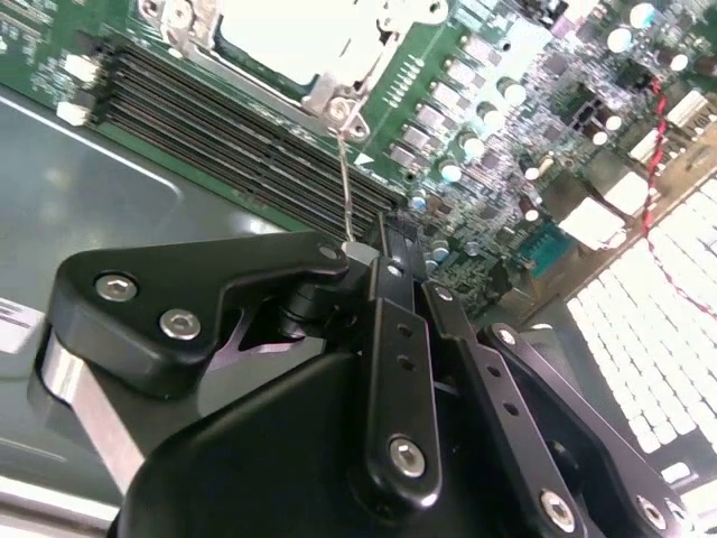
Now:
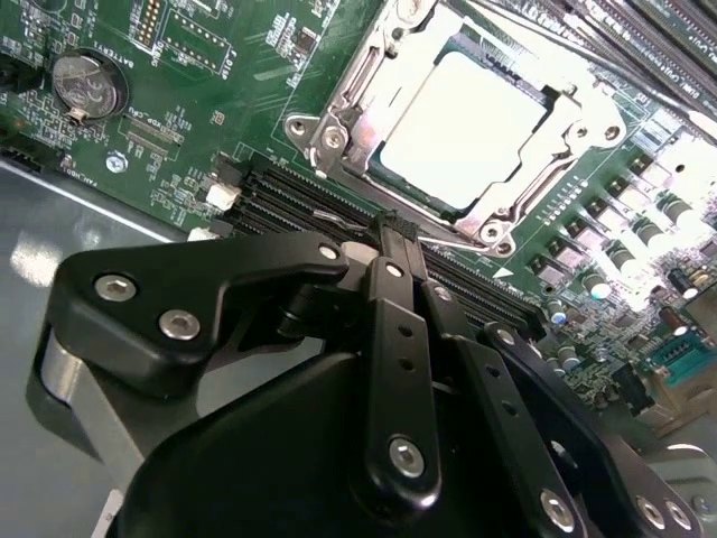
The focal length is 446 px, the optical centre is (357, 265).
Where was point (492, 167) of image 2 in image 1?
[326, 42]
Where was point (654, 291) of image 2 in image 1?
[509, 179]
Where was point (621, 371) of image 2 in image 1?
[495, 267]
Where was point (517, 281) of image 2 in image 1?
[378, 168]
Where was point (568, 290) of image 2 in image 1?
[428, 178]
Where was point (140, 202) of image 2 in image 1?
[21, 86]
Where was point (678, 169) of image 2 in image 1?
[505, 48]
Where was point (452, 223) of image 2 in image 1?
[299, 102]
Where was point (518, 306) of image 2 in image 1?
[384, 195]
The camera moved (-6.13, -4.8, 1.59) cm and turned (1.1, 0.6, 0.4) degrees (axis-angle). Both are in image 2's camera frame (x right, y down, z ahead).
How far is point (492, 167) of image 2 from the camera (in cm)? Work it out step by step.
In image 1: (326, 42)
Lens distortion: small
Without the rotation = (326, 42) rotated by (-1.1, -0.6, -0.4) degrees = (320, 53)
Parallax in x = 320 − 492 = -172 px
Pixels from centre = 320 − 357 = -37 px
Depth = (focal length × move right − pixels from centre × move ahead) / parallax = (446 × (-6.13) − (-37) × 1.59) / (-172) = (-2733.98 − (-58.83)) / (-172) = -2675.15 / (-172) = 15.6 cm
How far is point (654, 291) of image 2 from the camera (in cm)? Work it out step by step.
In image 1: (509, 179)
Lens distortion: small
Without the rotation = (509, 179) rotated by (-1.1, -0.6, -0.4) degrees = (503, 187)
Parallax in x = 503 − 654 = -151 px
Pixels from centre = 503 − 357 = 146 px
Depth = (focal length × move right − pixels from centre × move ahead) / parallax = (446 × (-6.13) − 146 × 1.59) / (-151) = (-2733.98 − 232.14) / (-151) = -2966.12 / (-151) = 19.6 cm
